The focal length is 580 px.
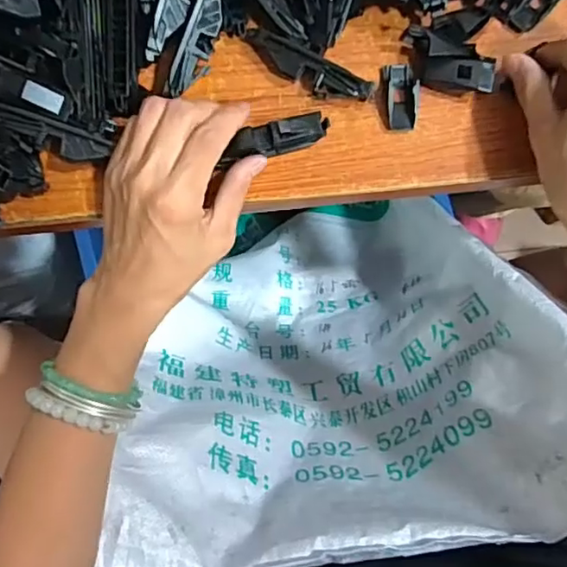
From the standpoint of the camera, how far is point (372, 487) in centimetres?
47.7

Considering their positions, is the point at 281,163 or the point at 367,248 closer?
the point at 281,163

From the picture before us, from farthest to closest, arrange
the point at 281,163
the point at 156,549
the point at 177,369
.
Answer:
the point at 177,369 > the point at 156,549 > the point at 281,163

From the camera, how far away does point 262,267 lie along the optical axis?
707 mm

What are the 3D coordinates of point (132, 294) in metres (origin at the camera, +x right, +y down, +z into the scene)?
(-0.083, 0.006, 0.319)

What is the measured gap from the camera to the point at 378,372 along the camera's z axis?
61.1 centimetres

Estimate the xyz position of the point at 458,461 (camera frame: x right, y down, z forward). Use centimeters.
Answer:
(14.4, 14.6, 46.8)

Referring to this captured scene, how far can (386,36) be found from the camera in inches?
14.01

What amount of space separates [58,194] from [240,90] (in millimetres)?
127

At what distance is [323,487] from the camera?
475mm

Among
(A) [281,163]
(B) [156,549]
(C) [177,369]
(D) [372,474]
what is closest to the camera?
(A) [281,163]

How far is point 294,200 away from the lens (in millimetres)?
349

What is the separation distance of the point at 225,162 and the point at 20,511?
224 millimetres

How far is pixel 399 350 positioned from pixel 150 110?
1.348ft

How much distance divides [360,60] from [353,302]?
0.398 metres

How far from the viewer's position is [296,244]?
0.747m

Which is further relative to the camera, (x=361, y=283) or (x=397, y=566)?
(x=361, y=283)

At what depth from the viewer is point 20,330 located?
46.7cm

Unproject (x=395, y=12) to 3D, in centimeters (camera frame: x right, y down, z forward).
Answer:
(7.0, -16.8, 35.5)

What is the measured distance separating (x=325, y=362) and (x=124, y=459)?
27.5 cm

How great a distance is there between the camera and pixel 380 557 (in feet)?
1.304

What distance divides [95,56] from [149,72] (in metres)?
0.038

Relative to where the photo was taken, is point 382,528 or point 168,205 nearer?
point 168,205
